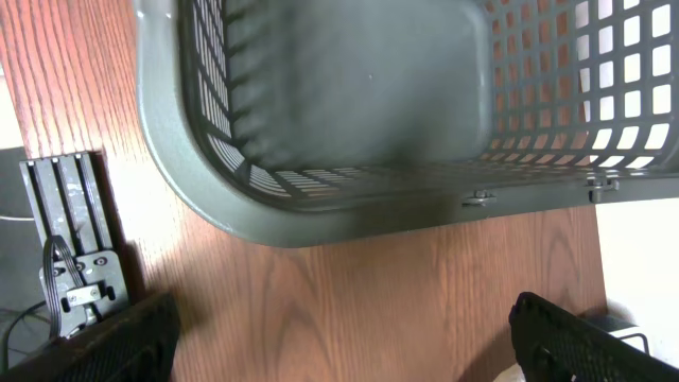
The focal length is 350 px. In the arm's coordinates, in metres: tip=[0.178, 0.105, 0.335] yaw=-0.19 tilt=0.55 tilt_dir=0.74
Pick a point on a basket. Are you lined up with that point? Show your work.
Basket: pixel (335, 111)
Going straight down, the gripper lands at: (282, 253)
Gap right in the picture: about 0.109 m
Gap up in the picture: about 0.124 m
Picture right, in the arm's axes = (cos(yaw), sin(yaw)) = (cos(-0.19), sin(-0.19)) = (0.982, -0.189)
Picture up, in the arm's axes = (-sin(yaw), cos(yaw)) = (0.189, 0.982)
Move = gap right * picture right + gap up * picture up = 0.109 * (0.982, -0.189) + 0.124 * (0.189, 0.982) = (0.130, 0.101) m
New position = tip + move = (0.178, 0.105) + (0.130, 0.101) = (0.308, 0.206) m
Length of the move = sqrt(0.130^2 + 0.101^2) = 0.165 m
Lined up (within 0.02 m)? 0.165 >= 0.02, so no
